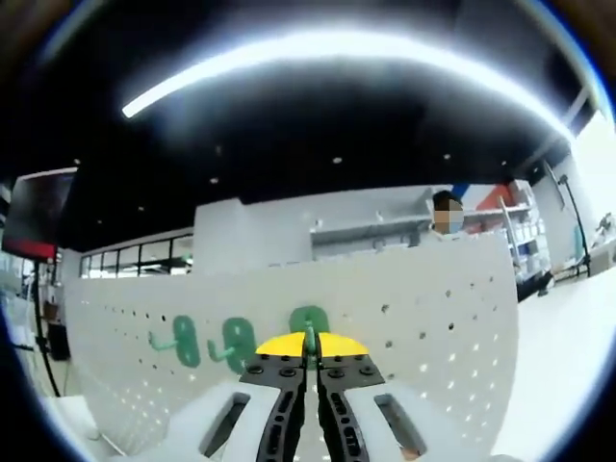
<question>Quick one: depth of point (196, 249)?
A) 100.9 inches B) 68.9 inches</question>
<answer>A) 100.9 inches</answer>
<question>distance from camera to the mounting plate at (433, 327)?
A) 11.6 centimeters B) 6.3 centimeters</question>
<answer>A) 11.6 centimeters</answer>
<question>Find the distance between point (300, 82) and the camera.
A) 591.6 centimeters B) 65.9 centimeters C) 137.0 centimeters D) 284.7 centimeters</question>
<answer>C) 137.0 centimeters</answer>
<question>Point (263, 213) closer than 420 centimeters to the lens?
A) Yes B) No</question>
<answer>A) Yes</answer>
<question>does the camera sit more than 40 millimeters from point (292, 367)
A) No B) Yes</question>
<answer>B) Yes</answer>
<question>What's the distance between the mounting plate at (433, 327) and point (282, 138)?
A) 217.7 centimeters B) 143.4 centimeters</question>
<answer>A) 217.7 centimeters</answer>
